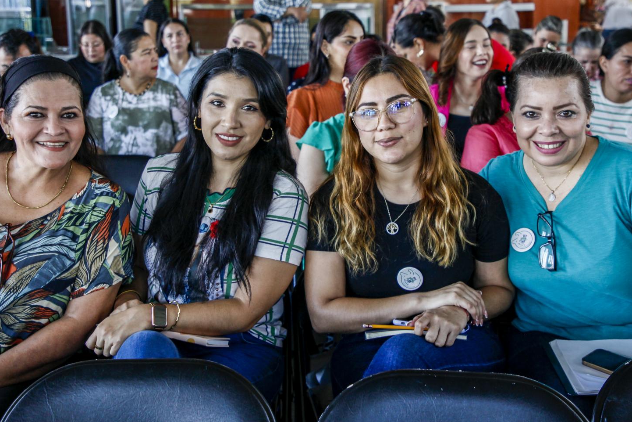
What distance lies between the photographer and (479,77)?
3.20 metres

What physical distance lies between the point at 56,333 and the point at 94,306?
0.35 feet

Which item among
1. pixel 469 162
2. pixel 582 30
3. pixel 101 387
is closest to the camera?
pixel 101 387

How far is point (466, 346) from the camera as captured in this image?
1740 millimetres

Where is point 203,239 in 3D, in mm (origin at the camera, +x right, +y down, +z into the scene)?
(-302, 77, 1851)

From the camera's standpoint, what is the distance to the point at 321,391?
6.77ft

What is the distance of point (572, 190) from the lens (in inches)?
71.7

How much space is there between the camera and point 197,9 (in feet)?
28.8

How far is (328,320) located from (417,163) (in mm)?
495

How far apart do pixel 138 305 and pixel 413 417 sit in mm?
819

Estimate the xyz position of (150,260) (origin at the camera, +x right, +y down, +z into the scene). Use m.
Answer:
(-0.45, 0.13, 1.88)

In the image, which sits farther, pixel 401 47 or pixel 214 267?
pixel 401 47

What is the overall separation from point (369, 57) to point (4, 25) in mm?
6970

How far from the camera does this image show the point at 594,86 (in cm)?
327

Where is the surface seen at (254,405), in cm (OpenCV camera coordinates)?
(-11, 33, 120)

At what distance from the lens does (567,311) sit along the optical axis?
184 centimetres

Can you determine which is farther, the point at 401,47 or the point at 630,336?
the point at 401,47

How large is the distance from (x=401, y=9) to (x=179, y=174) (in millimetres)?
4357

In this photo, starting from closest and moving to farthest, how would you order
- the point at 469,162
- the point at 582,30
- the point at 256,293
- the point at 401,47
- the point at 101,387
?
the point at 101,387 → the point at 256,293 → the point at 469,162 → the point at 401,47 → the point at 582,30

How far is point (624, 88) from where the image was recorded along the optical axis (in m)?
3.10

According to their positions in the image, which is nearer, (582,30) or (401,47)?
(401,47)

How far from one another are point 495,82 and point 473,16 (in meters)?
7.02

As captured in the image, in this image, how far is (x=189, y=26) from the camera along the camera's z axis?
345 inches
